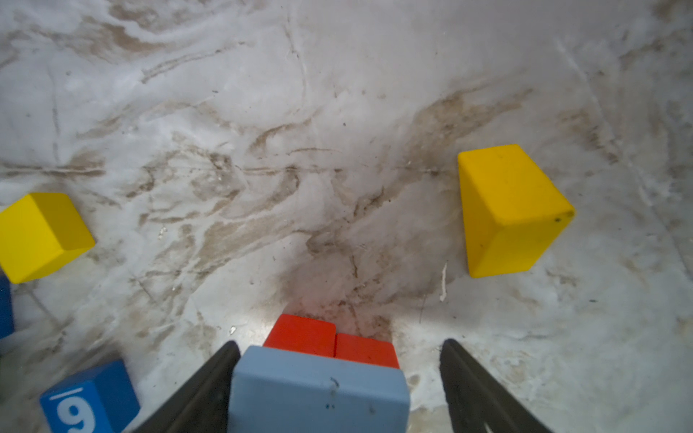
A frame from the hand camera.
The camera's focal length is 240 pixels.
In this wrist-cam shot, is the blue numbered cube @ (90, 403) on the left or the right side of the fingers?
Left, I think.
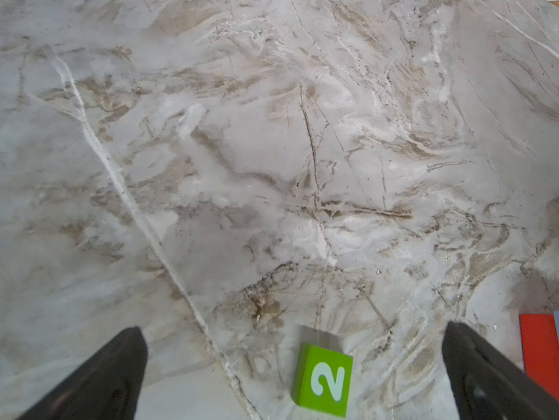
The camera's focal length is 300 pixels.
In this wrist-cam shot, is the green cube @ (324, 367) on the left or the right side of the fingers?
Right, I think.
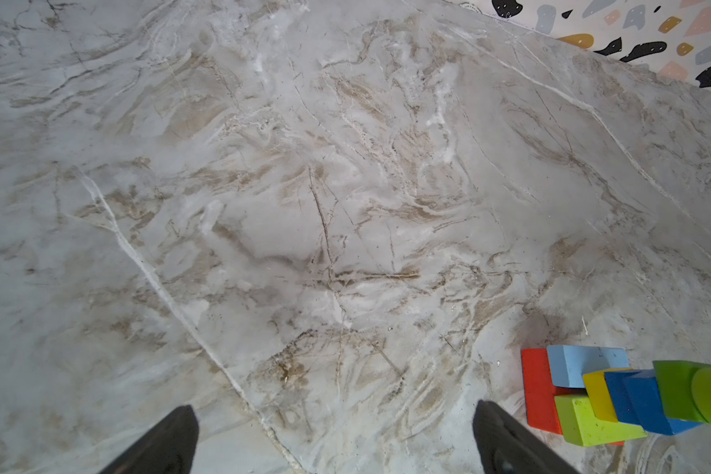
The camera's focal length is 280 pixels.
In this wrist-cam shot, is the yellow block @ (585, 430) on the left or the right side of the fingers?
Right, I think.
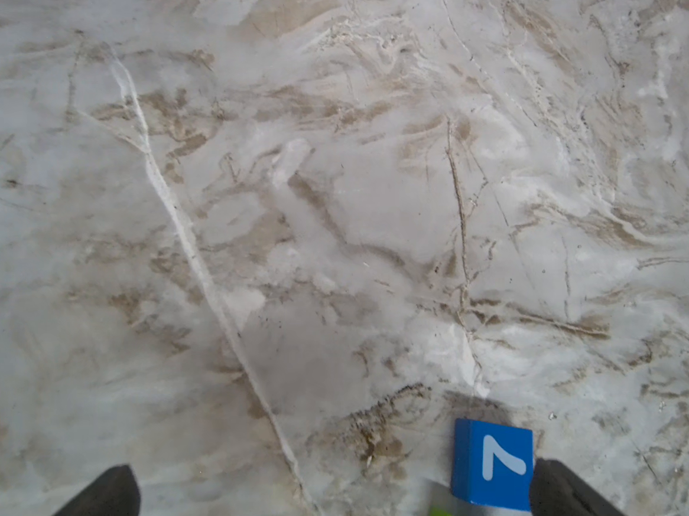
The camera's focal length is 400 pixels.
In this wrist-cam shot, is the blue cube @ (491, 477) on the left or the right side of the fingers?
Right, I think.
